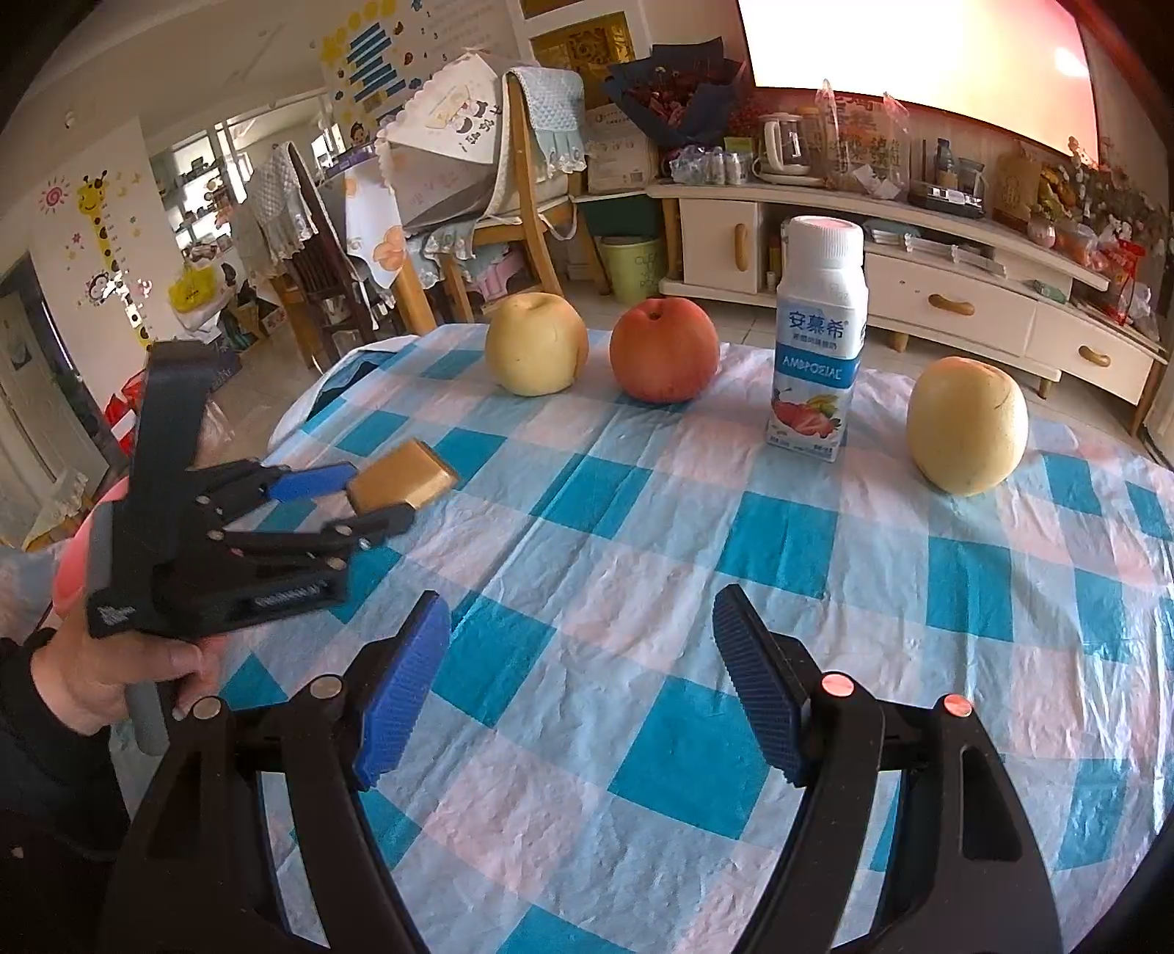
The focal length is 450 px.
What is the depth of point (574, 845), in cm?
12.7
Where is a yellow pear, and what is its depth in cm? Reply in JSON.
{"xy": [535, 354], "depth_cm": 30.9}
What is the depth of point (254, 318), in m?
2.603
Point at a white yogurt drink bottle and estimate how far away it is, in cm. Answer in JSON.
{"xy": [815, 344], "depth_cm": 20.0}
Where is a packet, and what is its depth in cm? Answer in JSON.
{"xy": [400, 475], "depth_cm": 24.3}
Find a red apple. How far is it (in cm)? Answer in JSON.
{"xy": [664, 352], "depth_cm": 27.5}
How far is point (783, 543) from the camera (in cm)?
20.8
